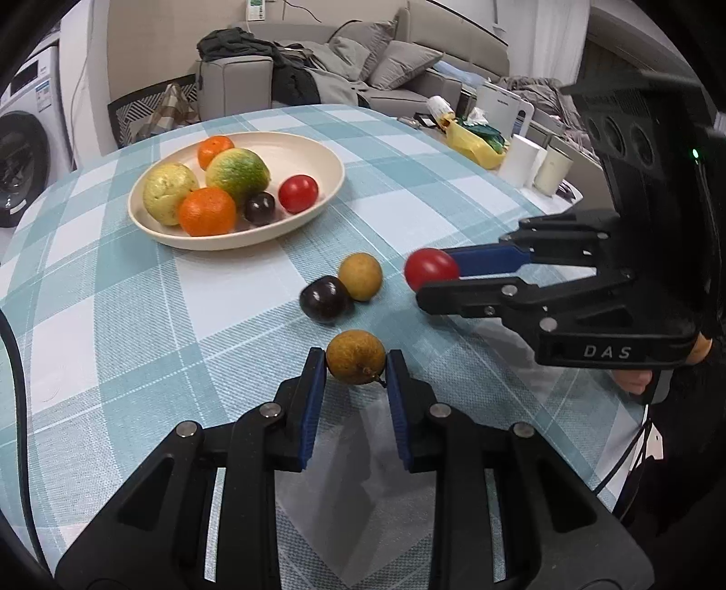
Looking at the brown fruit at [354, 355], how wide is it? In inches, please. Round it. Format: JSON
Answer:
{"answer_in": 1}
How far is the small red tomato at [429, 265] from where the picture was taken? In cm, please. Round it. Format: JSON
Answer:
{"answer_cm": 15}
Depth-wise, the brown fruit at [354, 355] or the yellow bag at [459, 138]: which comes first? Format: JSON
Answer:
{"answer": "brown fruit"}
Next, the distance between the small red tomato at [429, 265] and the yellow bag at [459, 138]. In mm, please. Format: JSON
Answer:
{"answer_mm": 605}
